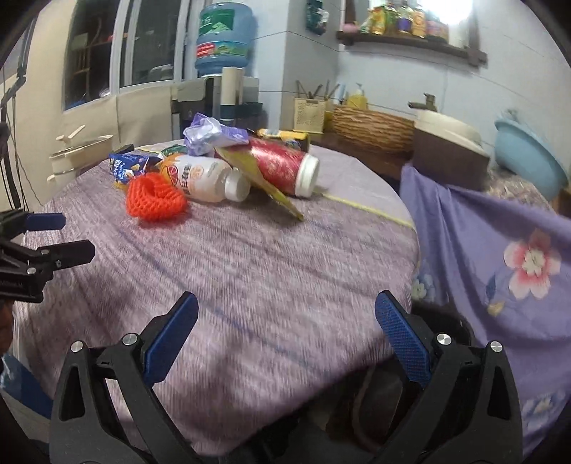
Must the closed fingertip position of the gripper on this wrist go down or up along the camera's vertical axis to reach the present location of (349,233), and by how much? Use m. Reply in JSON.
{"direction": "up", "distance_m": 0.034}

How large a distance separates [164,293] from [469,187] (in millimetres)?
673

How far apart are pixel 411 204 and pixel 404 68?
752 mm

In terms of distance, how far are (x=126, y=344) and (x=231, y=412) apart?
80 mm

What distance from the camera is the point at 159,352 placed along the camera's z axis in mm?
65

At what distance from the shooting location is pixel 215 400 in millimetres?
99

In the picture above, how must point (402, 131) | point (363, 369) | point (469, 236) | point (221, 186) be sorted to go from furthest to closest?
point (402, 131) > point (469, 236) > point (221, 186) > point (363, 369)

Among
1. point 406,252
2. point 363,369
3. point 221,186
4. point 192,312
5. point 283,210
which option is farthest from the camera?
point 283,210

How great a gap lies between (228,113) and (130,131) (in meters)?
0.544

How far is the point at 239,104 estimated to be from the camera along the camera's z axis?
2.541ft

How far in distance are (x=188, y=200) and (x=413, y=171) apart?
1.835 feet

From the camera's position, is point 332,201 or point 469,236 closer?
point 332,201

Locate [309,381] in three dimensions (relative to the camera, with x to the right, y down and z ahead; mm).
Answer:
(15, 97, 118)

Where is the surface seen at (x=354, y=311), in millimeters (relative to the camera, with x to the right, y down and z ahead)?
(56, 66, 166)

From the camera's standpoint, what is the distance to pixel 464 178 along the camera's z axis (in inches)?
16.56

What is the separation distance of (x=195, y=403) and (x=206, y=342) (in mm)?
47

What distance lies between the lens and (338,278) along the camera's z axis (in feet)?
0.645

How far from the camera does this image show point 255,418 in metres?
0.097

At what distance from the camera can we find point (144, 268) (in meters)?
0.180

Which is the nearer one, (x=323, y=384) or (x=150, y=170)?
(x=323, y=384)

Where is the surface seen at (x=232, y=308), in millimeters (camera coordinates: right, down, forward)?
(-42, 60, 160)

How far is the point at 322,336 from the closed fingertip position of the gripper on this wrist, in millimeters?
50

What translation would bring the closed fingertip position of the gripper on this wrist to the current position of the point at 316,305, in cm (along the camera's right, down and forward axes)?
(2.3, 2.4, 4.0)

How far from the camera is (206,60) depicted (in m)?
0.716

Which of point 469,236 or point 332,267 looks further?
point 469,236

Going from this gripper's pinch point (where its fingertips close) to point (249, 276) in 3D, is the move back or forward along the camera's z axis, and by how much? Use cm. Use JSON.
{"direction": "forward", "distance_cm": 6.0}

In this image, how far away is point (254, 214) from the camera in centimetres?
27.7
